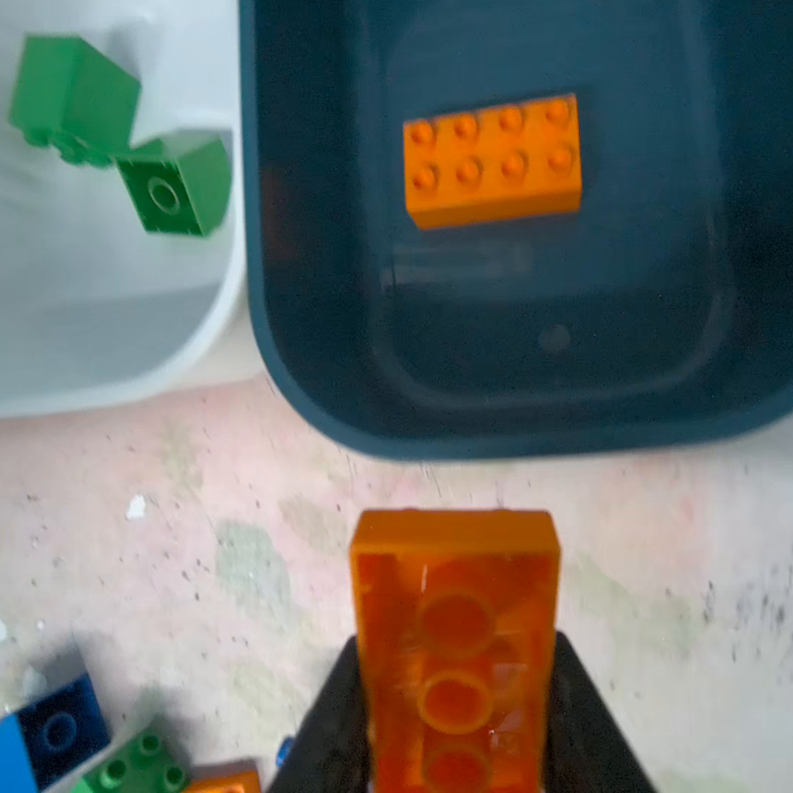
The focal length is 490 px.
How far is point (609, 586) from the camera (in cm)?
18.1
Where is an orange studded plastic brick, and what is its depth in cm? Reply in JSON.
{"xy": [455, 577], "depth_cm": 6.7}
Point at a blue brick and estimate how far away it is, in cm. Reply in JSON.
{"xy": [15, 758], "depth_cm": 19.3}
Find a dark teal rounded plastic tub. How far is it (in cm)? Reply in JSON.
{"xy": [653, 320], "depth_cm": 18.0}
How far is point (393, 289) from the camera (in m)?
0.202
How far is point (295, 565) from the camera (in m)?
0.208
